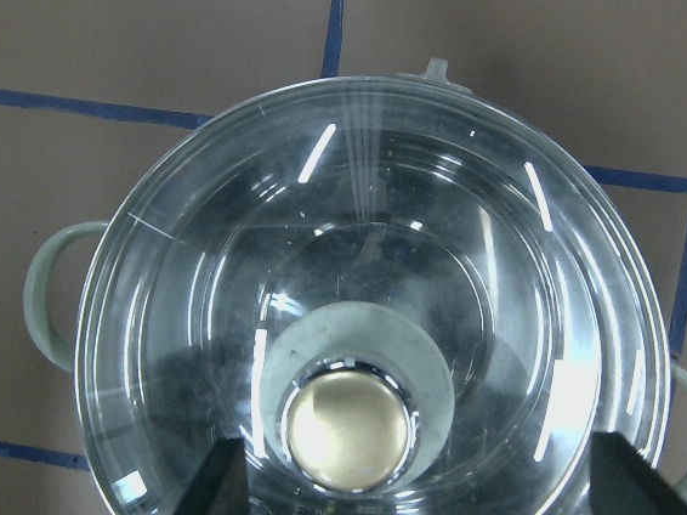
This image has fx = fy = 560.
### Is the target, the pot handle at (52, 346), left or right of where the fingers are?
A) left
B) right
A)

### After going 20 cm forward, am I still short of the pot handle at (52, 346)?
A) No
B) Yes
A)

